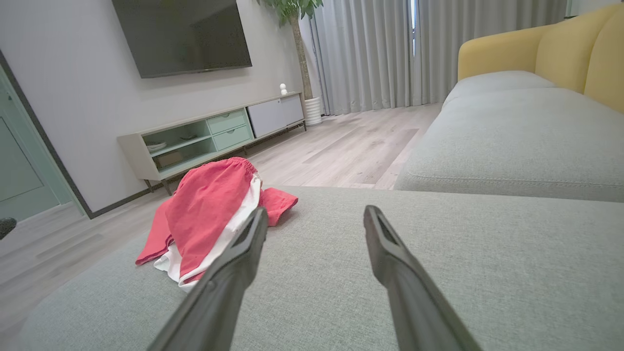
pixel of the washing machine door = not in the image
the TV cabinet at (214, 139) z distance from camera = 2.08 meters
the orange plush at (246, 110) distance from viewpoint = no orange plush in this image
